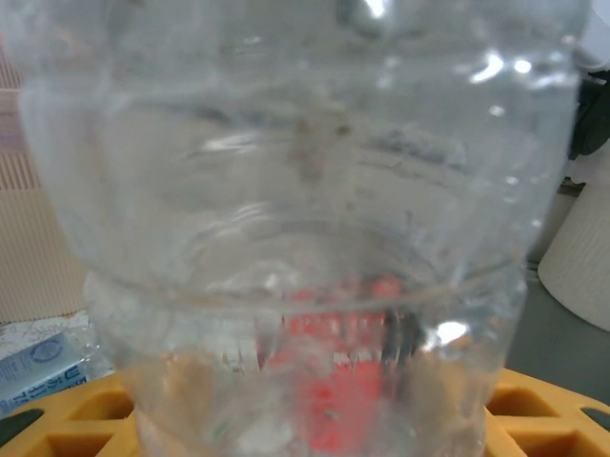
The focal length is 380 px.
Checking pixel x=31, y=410 against pixel x=50, y=247, the farther from the camera turns out to be pixel x=50, y=247.
From the viewpoint of this photo, pixel x=560, y=245 is 0.540 m away.
Compared with pixel x=108, y=405, pixel x=574, y=132 is farther from the lens by 0.277 m.
Of pixel x=68, y=414 and pixel x=526, y=351, the lower depth value goes to pixel x=68, y=414.
